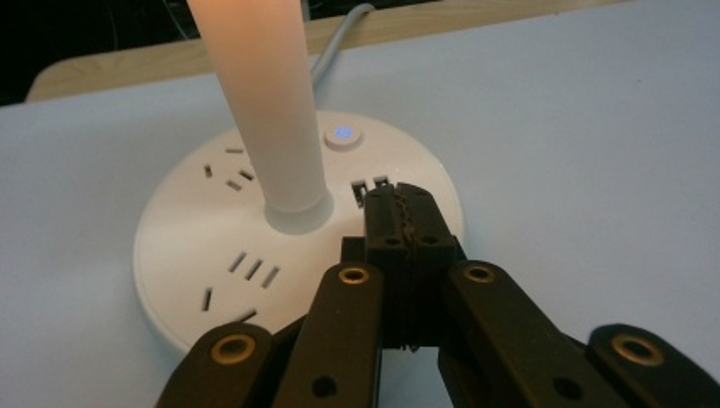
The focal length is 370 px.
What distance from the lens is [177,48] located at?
307 mm

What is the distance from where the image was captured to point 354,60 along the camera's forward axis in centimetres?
24.9

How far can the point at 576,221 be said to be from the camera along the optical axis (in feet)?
0.530

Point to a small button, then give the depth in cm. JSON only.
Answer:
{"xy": [342, 135], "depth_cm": 15.3}

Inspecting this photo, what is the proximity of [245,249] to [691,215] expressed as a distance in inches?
7.48

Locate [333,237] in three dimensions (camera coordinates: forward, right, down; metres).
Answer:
(0.124, -0.009, 0.011)

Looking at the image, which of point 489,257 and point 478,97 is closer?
point 489,257

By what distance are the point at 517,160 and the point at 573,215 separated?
3.8 cm

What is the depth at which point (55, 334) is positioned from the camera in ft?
0.449

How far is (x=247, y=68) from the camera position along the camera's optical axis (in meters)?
0.081

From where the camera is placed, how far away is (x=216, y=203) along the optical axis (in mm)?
135

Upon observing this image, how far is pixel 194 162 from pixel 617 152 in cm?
20.3

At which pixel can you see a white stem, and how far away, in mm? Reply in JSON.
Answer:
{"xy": [270, 109], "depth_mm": 90}

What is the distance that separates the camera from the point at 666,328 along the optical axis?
5.19 inches

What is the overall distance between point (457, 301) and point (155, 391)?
111 mm

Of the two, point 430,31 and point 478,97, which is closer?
point 478,97

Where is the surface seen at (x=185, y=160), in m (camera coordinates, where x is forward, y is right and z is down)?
(0.151, -0.072, -0.018)

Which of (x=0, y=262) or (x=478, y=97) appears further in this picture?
(x=478, y=97)

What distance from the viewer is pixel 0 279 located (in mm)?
153
